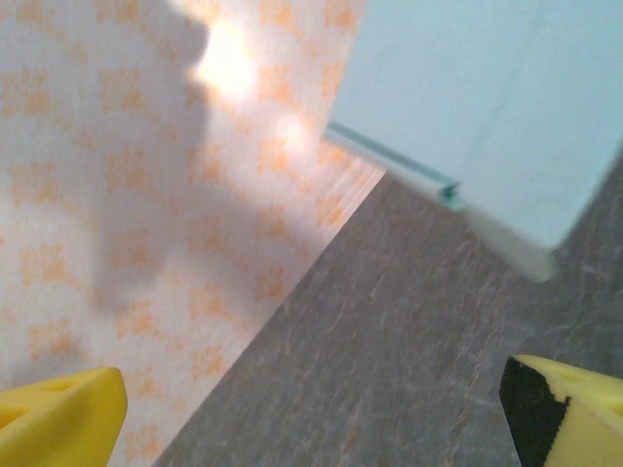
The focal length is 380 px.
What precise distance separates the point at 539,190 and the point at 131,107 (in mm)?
462

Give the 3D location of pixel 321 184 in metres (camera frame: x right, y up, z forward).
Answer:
(0.022, 0.075, 0.574)

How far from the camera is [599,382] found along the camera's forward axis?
7.6 cm

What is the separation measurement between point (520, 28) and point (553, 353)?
25.9 cm

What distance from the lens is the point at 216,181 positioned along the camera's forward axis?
50.9 cm

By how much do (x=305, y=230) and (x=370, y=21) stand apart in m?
0.41

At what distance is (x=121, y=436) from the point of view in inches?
20.62

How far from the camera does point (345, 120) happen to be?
0.19 metres

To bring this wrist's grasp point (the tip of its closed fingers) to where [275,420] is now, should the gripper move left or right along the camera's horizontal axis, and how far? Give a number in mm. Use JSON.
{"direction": "left", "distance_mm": 37}

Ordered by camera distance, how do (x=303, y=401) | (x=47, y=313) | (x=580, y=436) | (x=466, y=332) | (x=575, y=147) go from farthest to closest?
(x=47, y=313)
(x=303, y=401)
(x=466, y=332)
(x=575, y=147)
(x=580, y=436)

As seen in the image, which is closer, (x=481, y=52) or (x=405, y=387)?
(x=481, y=52)

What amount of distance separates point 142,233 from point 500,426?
16.95 inches

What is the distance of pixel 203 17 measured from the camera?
46.2 centimetres

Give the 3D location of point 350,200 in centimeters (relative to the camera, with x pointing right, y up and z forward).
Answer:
(6.9, 5.2, 60.0)

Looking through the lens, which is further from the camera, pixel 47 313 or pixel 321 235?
pixel 321 235

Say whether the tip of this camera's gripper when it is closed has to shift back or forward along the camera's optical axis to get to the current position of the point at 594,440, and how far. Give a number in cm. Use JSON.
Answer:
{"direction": "back", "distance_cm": 2.9}

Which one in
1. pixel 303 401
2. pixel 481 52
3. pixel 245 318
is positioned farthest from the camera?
pixel 245 318

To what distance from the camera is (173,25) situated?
45.1cm

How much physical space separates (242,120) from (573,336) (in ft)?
1.40

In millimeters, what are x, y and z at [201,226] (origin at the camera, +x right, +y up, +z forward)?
(-142, 11, 513)

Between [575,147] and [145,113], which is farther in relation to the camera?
[145,113]

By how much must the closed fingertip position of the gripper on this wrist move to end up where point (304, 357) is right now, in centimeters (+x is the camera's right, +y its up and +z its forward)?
(-0.4, -11.7, 37.9)

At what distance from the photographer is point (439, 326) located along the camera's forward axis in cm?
36.8

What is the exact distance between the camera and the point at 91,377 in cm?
8.3

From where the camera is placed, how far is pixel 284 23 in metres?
0.50

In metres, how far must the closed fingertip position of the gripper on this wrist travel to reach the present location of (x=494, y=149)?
0.08

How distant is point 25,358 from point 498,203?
1.800ft
